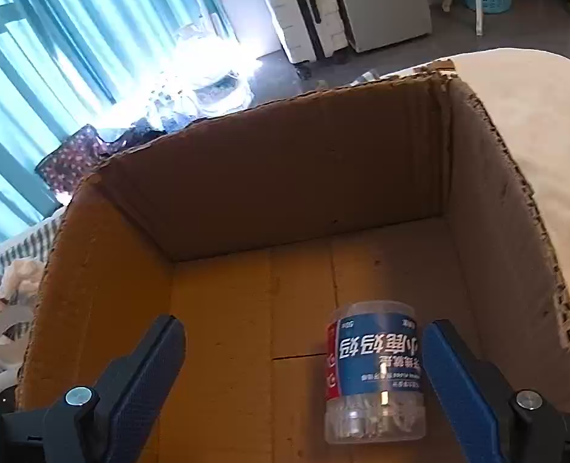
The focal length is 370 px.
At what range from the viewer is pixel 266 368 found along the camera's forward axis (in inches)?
10.86

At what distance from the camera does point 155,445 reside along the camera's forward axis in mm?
262

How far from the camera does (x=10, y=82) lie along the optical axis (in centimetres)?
127.5

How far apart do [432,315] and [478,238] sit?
7.5 centimetres

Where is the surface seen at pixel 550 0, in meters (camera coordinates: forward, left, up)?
(1.398, -1.473, 1.289)

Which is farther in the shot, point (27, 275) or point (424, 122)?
point (27, 275)

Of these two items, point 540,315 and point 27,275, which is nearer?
point 540,315

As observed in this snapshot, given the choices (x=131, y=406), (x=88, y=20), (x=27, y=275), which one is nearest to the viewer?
(x=131, y=406)

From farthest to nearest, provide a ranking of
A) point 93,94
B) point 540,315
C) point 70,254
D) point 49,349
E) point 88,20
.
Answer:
1. point 93,94
2. point 88,20
3. point 70,254
4. point 49,349
5. point 540,315

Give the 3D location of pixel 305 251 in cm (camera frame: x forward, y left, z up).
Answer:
(32.0, -1.8, -1.7)

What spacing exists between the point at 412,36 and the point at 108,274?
167.8 centimetres

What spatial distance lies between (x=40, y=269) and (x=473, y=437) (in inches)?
19.66

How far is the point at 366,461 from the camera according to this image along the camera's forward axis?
214 millimetres

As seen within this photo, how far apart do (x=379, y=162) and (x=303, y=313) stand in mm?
131

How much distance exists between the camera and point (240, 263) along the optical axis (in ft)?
1.09

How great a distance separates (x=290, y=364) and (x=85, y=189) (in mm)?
197

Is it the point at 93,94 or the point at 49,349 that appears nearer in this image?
the point at 49,349

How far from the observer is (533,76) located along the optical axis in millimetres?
345

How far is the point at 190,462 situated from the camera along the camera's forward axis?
0.25 m

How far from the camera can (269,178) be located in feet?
0.84

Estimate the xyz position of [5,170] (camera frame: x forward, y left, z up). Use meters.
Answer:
(1.194, 1.140, 0.236)

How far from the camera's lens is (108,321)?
247mm

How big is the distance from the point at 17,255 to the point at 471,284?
60.1 cm
